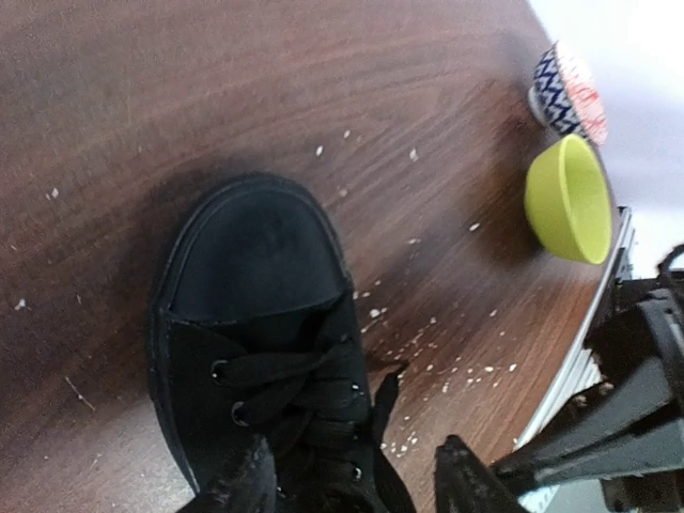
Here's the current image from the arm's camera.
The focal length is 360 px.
<question>What's the camera depth reading for the black shoe near (x=258, y=268)? Use millimeters.</question>
<answer>About 118 mm from the camera.</answer>
<question>What's the camera depth reading for the spot at pixel (x=98, y=257)? Use millimeters.</question>
<answer>About 123 mm from the camera.</answer>
<question>What's the camera depth reading for the spot at pixel (x=559, y=281)? Use millimeters.</question>
<answer>About 312 mm from the camera.</answer>
<question>What's the camera depth reading for the spot at pixel (x=125, y=278)? Use millimeters.</question>
<answer>About 128 mm from the camera.</answer>
